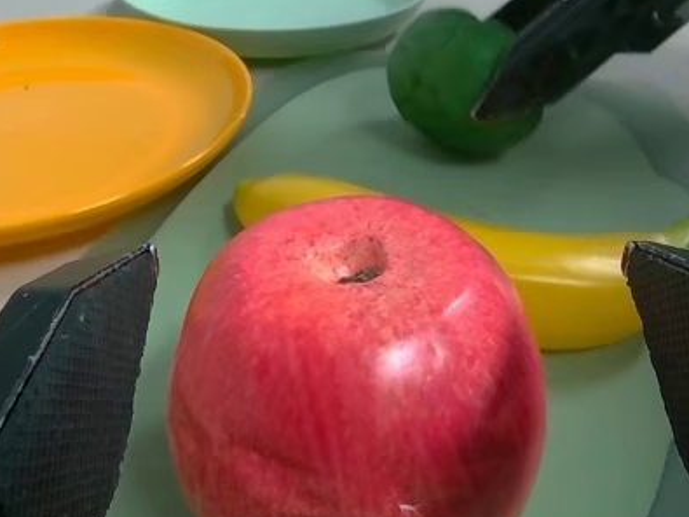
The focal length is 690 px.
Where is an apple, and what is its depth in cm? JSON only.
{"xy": [358, 406], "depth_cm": 10.0}
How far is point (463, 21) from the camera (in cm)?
25.4
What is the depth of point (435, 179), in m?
0.26
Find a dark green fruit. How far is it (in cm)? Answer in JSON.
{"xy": [443, 60], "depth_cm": 25.2}
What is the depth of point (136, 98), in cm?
31.8
